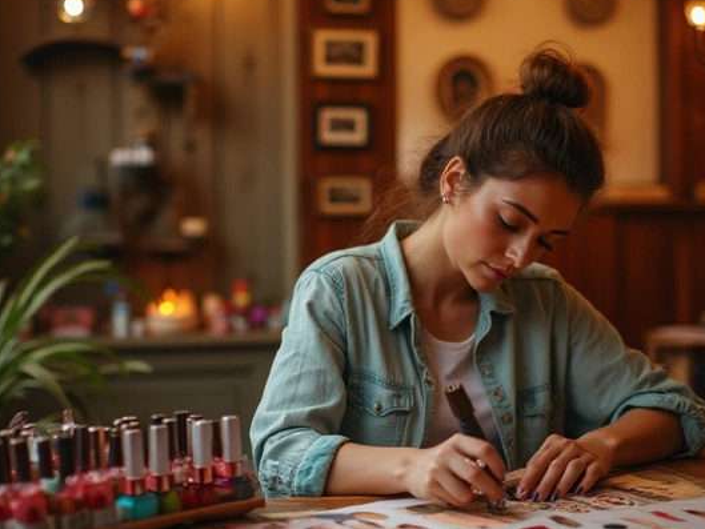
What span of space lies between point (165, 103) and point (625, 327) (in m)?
2.87

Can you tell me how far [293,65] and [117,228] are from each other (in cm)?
117

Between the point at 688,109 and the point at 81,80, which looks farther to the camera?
the point at 688,109

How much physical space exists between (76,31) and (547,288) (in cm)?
348

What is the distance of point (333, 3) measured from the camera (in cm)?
486

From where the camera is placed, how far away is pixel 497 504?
130 cm

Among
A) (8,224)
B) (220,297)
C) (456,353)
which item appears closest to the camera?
(456,353)

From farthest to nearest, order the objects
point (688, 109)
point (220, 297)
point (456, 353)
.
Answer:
1. point (688, 109)
2. point (220, 297)
3. point (456, 353)

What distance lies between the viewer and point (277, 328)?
466 centimetres

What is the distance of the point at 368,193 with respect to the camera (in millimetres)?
4934

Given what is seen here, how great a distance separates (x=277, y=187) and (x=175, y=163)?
52 centimetres

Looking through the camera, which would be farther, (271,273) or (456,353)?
(271,273)

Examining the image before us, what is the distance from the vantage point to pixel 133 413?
4209 millimetres

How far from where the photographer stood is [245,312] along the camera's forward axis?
472 cm

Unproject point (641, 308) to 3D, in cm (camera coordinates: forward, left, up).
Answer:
(570, -166, -25)

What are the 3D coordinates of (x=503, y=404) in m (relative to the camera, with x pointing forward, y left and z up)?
(1.77, -0.27, -0.25)

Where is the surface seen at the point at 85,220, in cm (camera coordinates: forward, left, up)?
(469, 128, 21)

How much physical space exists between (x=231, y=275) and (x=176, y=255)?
0.29m

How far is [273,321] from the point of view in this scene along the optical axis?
4710mm

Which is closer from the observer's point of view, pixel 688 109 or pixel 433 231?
pixel 433 231

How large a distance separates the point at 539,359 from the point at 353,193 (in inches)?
124

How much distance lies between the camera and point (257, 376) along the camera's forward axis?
14.7ft

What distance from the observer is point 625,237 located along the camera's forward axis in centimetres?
558
